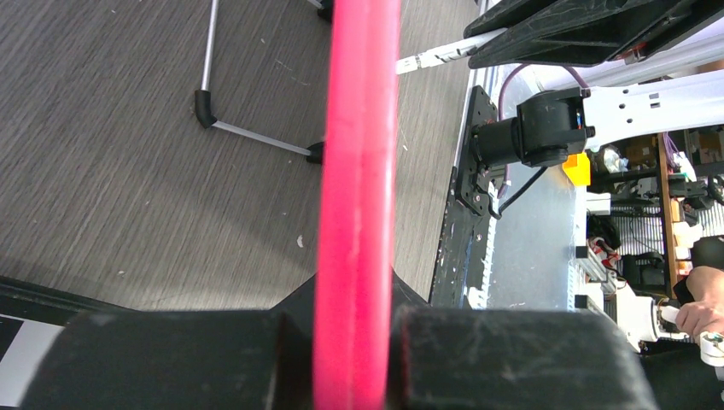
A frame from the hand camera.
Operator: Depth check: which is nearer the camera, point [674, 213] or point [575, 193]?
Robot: point [575, 193]
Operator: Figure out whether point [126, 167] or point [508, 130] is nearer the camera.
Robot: point [126, 167]
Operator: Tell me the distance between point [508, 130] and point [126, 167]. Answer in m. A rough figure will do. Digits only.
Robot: 0.44
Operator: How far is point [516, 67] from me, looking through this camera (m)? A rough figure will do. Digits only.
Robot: 0.71
